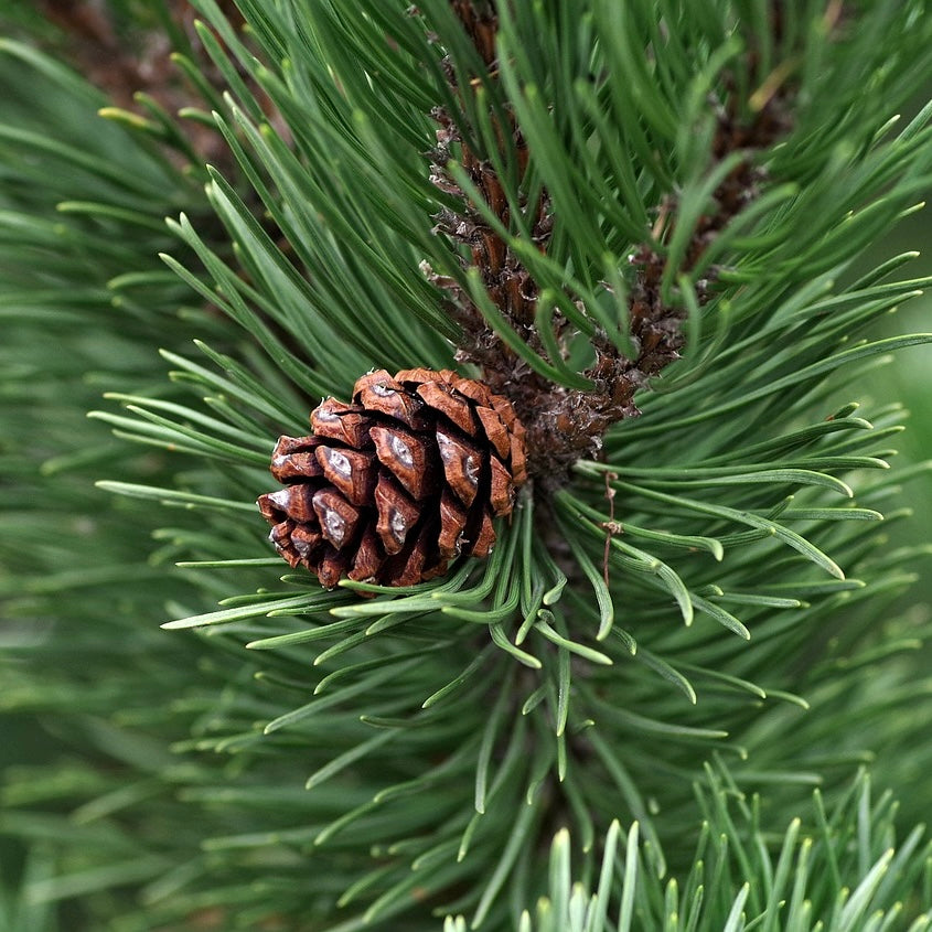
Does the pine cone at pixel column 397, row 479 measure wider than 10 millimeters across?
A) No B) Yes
B) Yes
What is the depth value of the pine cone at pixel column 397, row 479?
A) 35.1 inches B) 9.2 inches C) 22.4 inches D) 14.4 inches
B) 9.2 inches
